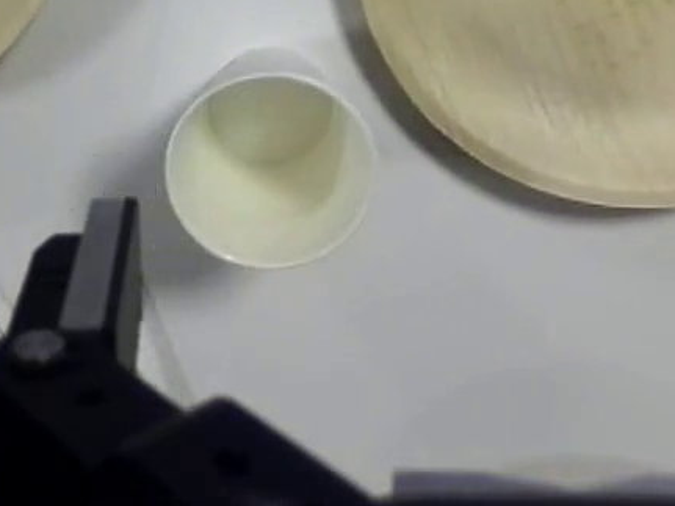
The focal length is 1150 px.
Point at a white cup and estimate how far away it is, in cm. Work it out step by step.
Pixel: (268, 144)
Endpoints: (197, 95), (342, 240)
Size in the image = √((342 − 197)² + (240 − 95)²) = 205 px
True size ≈ 8.7 cm
Distance = focal length × true size ÷ size in the image = 1150 × 8.7 ÷ 205 = 48.8 cm
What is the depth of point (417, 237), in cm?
51.2
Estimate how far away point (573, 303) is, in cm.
51.9
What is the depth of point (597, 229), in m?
0.509
